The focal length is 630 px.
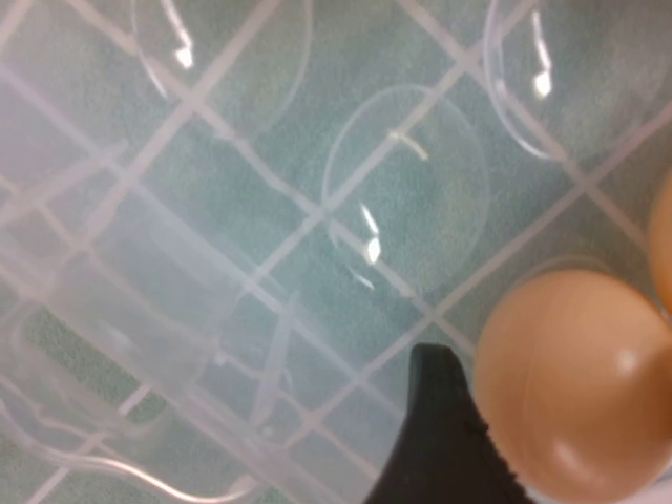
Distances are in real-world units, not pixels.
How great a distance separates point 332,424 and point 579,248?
0.080m

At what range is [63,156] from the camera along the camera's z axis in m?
0.157

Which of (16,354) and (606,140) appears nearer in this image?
(606,140)

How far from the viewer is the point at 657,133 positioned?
14.1cm

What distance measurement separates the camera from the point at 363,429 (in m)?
0.177

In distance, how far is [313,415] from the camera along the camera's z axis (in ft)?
0.580

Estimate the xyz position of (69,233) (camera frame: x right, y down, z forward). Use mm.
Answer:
(-67, -7, 165)

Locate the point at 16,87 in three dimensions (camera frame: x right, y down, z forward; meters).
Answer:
(-0.074, -0.041, 0.152)

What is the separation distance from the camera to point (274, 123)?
14.9 centimetres

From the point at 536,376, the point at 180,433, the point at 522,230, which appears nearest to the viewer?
the point at 536,376

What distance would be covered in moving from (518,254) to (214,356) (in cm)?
8.4

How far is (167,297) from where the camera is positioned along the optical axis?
16.8cm

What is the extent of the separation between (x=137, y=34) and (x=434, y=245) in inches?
3.32

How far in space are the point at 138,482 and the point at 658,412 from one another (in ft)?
0.476

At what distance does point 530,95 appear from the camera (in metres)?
0.141

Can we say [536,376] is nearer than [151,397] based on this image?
Yes

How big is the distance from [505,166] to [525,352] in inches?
1.76

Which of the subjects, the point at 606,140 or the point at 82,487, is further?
the point at 82,487

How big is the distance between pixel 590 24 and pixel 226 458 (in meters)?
0.146

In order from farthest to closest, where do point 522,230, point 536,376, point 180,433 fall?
point 180,433, point 522,230, point 536,376

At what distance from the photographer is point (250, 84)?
0.146 metres

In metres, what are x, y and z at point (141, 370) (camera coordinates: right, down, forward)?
(-0.052, 0.031, 0.178)

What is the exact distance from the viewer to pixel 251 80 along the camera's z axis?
0.478 feet
